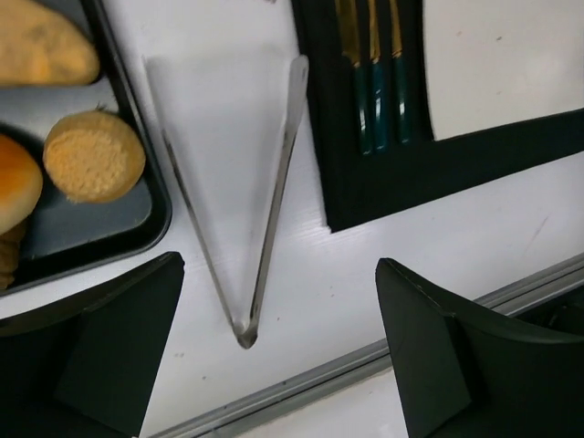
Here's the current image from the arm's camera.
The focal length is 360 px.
**Question:** how wide the bread near (93,156) is? Give it in centimeters.
**Answer:** The bread near (93,156): about 6.5 centimetres.

**Question:** how far is it the tray near (160,214) to the black mat near (383,182)
Give it in centimeters.
**Answer:** Straight line: 21.5 centimetres.

**Question:** the depth at the tray near (160,214)? Give it in centimeters.
**Answer:** Around 29.8 centimetres.

